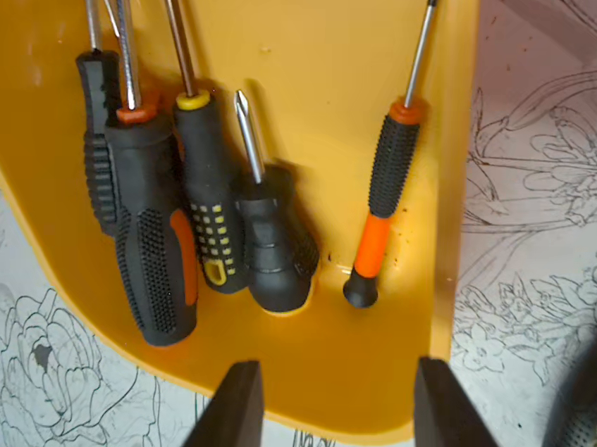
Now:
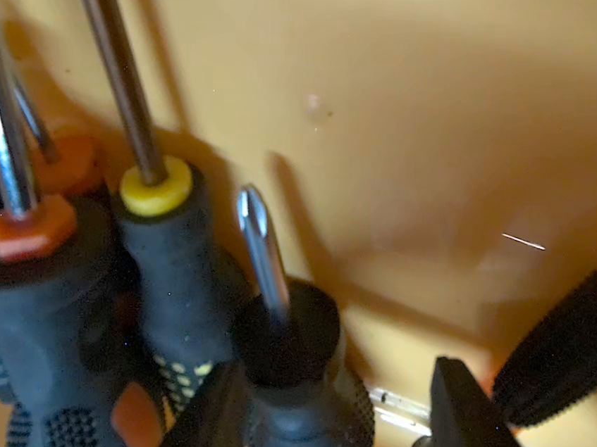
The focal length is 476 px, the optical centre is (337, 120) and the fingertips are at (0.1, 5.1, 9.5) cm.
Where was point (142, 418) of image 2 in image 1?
[184, 228]
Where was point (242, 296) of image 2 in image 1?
[237, 170]
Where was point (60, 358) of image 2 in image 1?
[147, 175]
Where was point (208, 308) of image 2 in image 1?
[219, 171]
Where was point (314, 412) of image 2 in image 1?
[277, 226]
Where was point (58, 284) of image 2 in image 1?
[149, 131]
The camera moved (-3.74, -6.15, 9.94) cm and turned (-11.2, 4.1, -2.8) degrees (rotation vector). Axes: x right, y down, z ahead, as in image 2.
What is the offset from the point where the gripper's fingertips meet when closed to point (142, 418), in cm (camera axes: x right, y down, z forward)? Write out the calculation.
Match in image 1: (184, 228)
Lens distortion: small
Without the rotation = (184, 228) rotated by (11.2, -4.1, 2.8) degrees = (147, 126)
Shift in y = 126 - 418 = -292 px
Pixels from centre = 126 - 120 = 6 px
Depth = (focal length · move down - pixels from centre · move ahead) / shift = (476 · (-6.15) - 6 · 9.94) / (-292) = (-2927.4 - 59.64) / (-292) = -2987.04 / (-292) = 10.2 cm
Right of the camera ≈ -4.2 cm
Down from the camera ≈ 6.0 cm
Offset = (right, down, depth) - fingertips = (-4.2, 6.0, 10.2) - (0.1, 5.1, 9.5) = (-4.3, 0.9, 0.7) cm
Between the fingers? maybe
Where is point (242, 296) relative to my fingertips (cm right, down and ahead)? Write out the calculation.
Match in image 1: (237, 170)
Lens distortion: small
Without the rotation = (237, 170) rotated by (11.2, -4.1, 2.8) degrees = (201, 71)
Shift in y = 71 - 296 = -225 px
Pixels from centre = 71 - 120 = -49 px
Depth = (focal length · move down - pixels from centre · move ahead) / shift = (476 · (-6.15) - (-49) · 9.94) / (-225) = (-2927.4 - (-487.06)) / (-225) = -2440.34 / (-225) = 10.8 cm
Right of the camera ≈ -2.1 cm
Down from the camera ≈ 3.7 cm
Offset = (right, down, depth) - fingertips = (-2.1, 3.7, 10.8) - (0.1, 5.1, 9.5) = (-2.2, -1.4, 1.3) cm
Between the fingers? no
